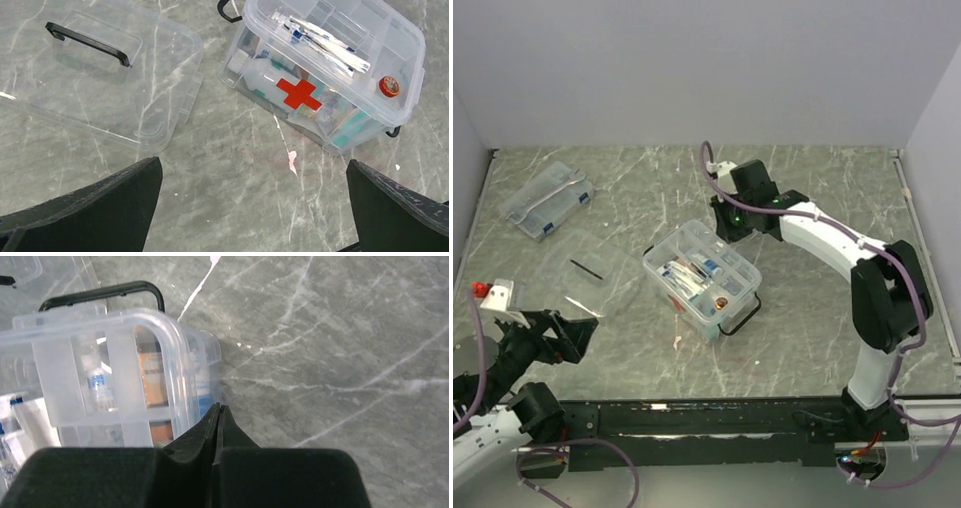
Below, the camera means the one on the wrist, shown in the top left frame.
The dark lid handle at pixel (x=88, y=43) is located 0.265 m from the end effector's fingertips.
